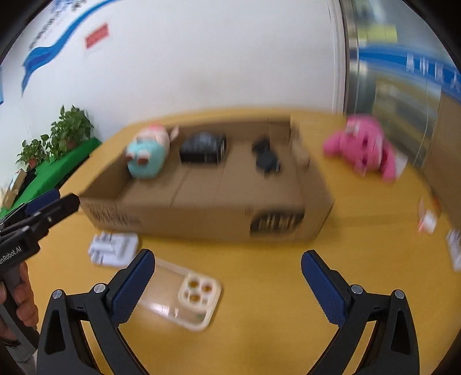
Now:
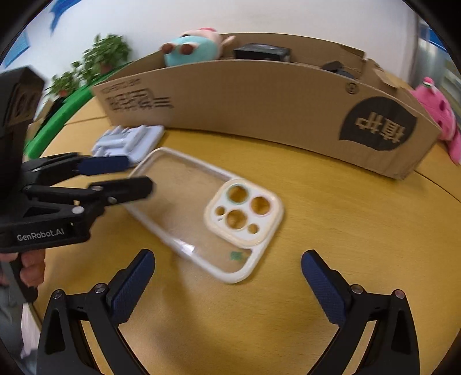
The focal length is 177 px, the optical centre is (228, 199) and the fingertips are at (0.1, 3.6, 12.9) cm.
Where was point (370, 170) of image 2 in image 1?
[282, 243]
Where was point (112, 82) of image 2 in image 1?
[94, 202]
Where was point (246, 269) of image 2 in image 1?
[205, 323]
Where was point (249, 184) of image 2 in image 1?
[199, 276]
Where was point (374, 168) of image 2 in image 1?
[284, 242]
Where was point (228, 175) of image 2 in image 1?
[186, 271]
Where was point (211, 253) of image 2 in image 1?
[185, 317]
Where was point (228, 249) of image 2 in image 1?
[194, 314]
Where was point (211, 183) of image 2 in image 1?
[178, 278]
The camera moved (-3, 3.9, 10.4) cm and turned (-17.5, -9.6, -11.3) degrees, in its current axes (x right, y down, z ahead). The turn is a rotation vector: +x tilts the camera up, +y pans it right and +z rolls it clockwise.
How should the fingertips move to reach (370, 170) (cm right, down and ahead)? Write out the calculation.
In image 1: (282, 243)
Lens distortion: too large to triangulate
Depth by eye ≈ 13.7 cm
Right of the camera ≈ 14.6 cm
Down from the camera ≈ -3.0 cm
Offset = (right, down, depth) - fingertips = (14.6, -3.0, 13.7) - (0.1, 3.6, 12.9) = (14.5, -6.6, 0.8) cm
Between the fingers? no
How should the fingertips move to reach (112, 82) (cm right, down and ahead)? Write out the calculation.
In image 1: (94, 202)
Lens distortion: too large to triangulate
Depth by eye ≈ 16.0 cm
Right of the camera ≈ -15.8 cm
Down from the camera ≈ -15.8 cm
Offset = (right, down, depth) - fingertips = (-15.8, -15.8, 16.0) - (0.1, 3.6, 12.9) = (-15.9, -19.4, 3.1) cm
Between the fingers? no
